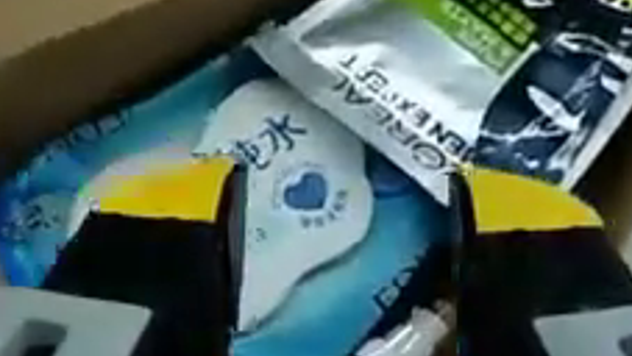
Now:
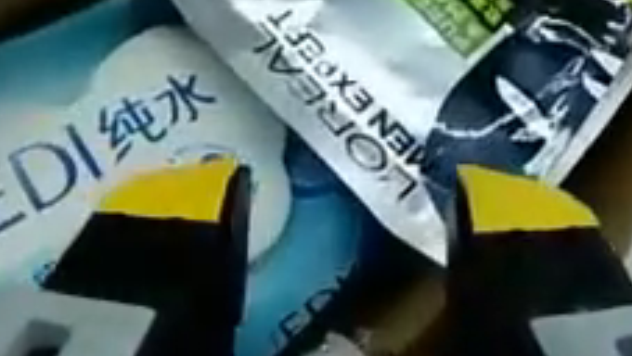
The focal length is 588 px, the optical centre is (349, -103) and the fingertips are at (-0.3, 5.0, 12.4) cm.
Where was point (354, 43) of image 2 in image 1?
[411, 73]
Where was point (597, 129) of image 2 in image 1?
[616, 121]
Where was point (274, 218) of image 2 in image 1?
[361, 217]
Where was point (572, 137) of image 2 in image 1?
[592, 131]
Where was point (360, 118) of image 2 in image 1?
[421, 130]
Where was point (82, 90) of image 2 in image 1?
[199, 137]
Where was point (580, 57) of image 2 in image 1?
[598, 61]
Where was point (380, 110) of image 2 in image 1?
[436, 122]
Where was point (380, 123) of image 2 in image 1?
[437, 133]
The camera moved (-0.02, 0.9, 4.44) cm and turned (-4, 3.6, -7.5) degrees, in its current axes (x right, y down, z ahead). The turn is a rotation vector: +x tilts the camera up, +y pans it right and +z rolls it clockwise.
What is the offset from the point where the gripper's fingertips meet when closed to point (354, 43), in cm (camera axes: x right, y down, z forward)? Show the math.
In image 1: (411, 73)
Lens distortion: too large to triangulate
Estimated depth: about 16.9 cm
Right of the camera = (x - centre x) * depth / focal length = (354 - 349) * 16.9 / 588 = 0.1 cm
Down from the camera = (y - centre y) * depth / focal length = (43 - (-103)) * 16.9 / 588 = 4.2 cm
Offset = (right, down, depth) - fingertips = (0.1, 4.2, 16.9) - (-0.3, 5.0, 12.4) = (0.4, -0.8, 4.5) cm
Between the fingers? no
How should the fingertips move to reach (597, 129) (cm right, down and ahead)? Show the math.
In image 1: (616, 121)
Lens distortion: too large to triangulate
Estimated depth: about 18.0 cm
Right of the camera: about 8.6 cm
Down from the camera: about 8.1 cm
Offset = (right, down, depth) - fingertips = (8.6, 8.1, 18.0) - (-0.3, 5.0, 12.4) = (8.9, 3.1, 5.6) cm
Between the fingers? no
